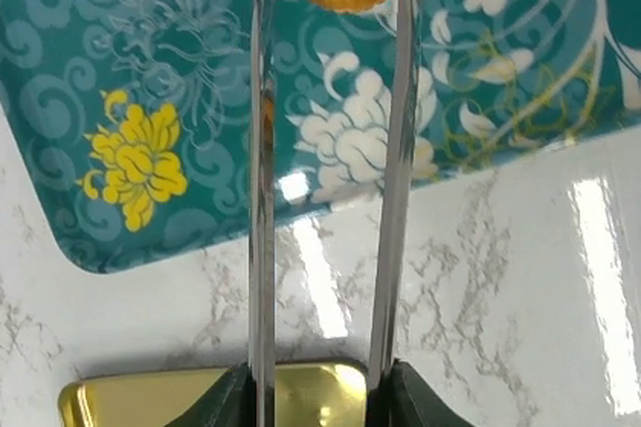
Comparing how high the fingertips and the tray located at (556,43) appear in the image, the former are lower.
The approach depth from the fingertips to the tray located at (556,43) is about 0.156 m.
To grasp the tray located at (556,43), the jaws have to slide right.
